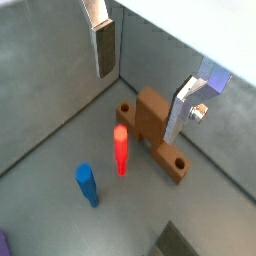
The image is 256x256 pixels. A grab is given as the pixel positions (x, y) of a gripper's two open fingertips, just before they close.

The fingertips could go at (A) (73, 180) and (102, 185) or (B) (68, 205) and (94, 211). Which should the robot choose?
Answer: A

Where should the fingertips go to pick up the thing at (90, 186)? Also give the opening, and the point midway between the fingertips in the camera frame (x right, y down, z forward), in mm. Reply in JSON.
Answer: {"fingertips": [[73, 193], [100, 175]], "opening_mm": 44, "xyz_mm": [-57, 62, 235]}

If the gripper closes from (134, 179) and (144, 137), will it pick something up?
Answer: No

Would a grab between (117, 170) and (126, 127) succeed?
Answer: Yes

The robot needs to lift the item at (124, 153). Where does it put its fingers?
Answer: [[108, 147], [133, 146]]

